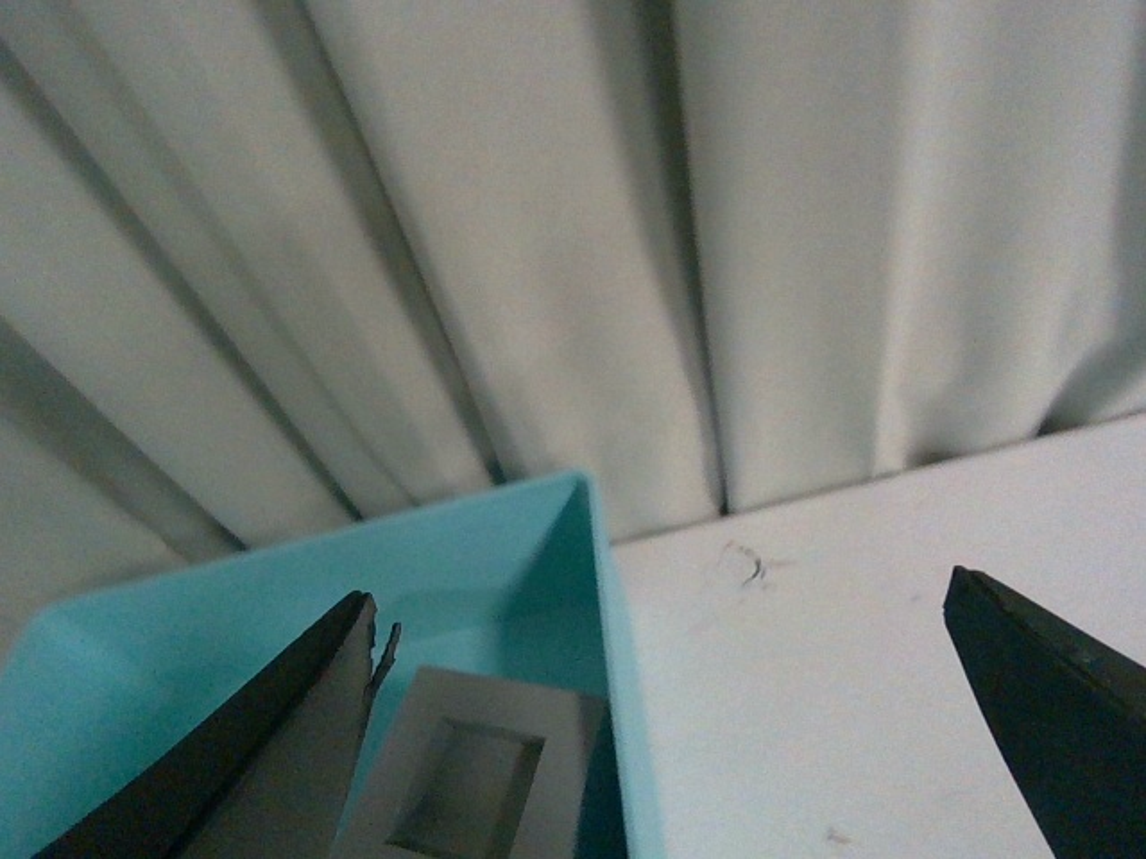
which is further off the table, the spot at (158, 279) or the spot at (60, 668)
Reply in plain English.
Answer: It's the spot at (158, 279).
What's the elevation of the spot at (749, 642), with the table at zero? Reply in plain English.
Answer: It's 0.0 cm up.
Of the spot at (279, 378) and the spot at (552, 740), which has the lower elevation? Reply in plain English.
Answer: It's the spot at (552, 740).
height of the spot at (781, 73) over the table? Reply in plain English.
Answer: It's 25.8 cm up.
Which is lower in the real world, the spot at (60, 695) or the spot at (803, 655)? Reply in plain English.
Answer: The spot at (803, 655) is lower.
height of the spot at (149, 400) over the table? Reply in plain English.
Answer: Its height is 20.0 cm.
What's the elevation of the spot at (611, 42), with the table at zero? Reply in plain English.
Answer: Its height is 27.7 cm.
